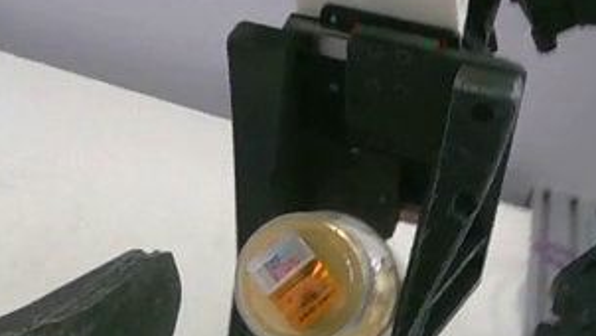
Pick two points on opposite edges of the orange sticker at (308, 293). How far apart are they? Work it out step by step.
Actual span ≈ 1.8 cm
Endpoints: (284, 315), (332, 274)
Apparent span = √((332 - 284)² + (315 - 274)²) = 63 px
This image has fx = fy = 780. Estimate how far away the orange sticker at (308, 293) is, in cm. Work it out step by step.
Depth = focal length × actual span / apparent span = 780 × 1.8 / 63 = 22.3 cm
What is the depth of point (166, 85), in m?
0.828
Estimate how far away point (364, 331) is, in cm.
23.2
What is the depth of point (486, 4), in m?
0.331
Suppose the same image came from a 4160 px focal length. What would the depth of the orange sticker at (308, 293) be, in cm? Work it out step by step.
Depth = focal length × actual span / apparent span = 4160 × 1.8 / 63 = 118.9 cm
